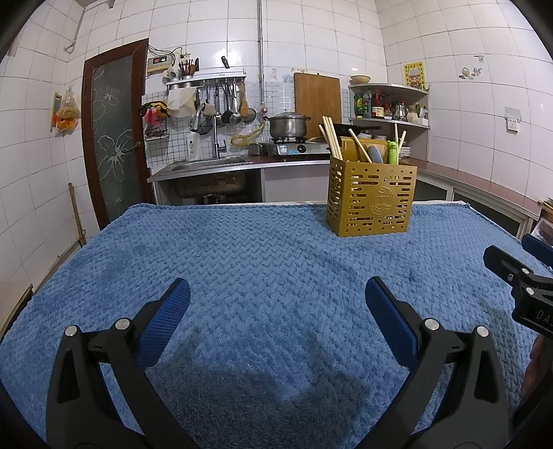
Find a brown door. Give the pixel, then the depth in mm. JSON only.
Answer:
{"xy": [114, 131], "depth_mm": 1249}

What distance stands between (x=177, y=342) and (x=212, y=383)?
2.30 inches

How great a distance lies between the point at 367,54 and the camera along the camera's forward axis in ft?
4.94

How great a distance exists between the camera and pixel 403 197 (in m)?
0.33

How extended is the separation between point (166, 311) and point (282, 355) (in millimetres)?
124

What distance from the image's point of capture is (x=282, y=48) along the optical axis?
4.389 feet

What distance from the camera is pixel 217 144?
139.6 cm

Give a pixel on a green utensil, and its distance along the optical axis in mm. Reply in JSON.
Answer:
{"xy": [392, 152], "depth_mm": 360}

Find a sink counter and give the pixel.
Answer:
(207, 165)

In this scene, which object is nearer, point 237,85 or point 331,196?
point 331,196

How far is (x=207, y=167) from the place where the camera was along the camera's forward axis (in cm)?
104.5

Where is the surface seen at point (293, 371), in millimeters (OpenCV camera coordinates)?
(14, 125, 143)

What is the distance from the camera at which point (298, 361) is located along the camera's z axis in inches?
6.04

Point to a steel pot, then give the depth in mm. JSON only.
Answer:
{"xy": [289, 126], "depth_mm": 1241}

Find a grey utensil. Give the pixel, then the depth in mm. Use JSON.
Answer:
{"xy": [375, 153], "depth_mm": 349}

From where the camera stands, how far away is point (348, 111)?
66.74 inches

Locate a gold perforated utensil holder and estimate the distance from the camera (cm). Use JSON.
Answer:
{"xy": [372, 198], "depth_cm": 32.9}

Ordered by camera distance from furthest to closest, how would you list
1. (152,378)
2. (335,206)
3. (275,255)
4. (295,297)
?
1. (335,206)
2. (275,255)
3. (295,297)
4. (152,378)

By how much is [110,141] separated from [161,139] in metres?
0.50

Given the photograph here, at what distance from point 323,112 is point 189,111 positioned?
42.47 inches

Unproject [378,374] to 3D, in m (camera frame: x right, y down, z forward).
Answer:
(0.086, 0.129, 0.127)

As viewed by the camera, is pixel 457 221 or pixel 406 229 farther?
pixel 457 221

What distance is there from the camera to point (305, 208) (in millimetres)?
474
